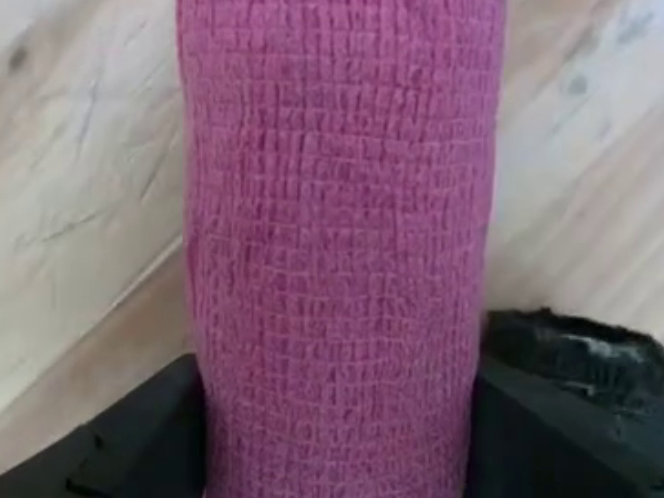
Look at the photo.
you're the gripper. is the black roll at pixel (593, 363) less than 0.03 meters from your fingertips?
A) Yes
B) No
B
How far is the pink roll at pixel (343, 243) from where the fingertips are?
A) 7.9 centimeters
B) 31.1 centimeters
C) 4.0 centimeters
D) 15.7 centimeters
C
